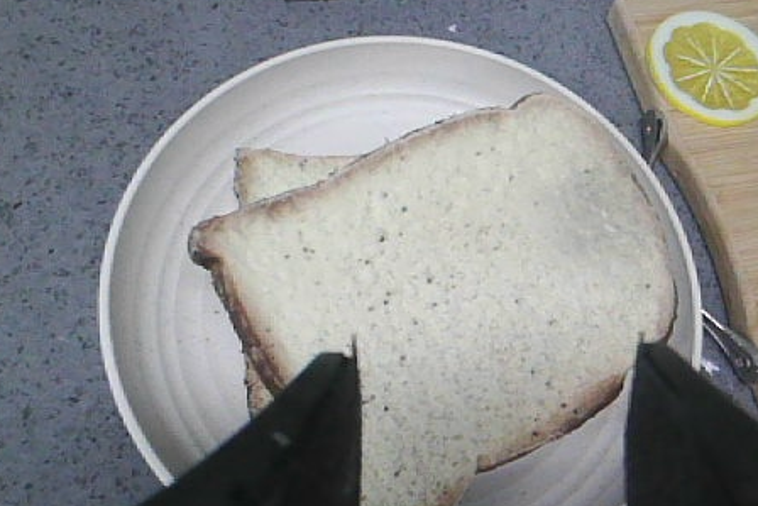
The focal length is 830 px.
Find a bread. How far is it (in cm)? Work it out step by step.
Location: (488, 253)
Edge pixels: (380, 148), (536, 445)
Span in the image = sqrt((536 - 380)**2 + (445 - 148)**2) = 335 px
Real span ~ 10.0 cm
Depth = focal length * real span / span in the image = 830 * 10.0 / 335 = 24.8 cm
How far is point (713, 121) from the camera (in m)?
0.343
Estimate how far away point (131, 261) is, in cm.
26.6
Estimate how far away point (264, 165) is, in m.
0.291
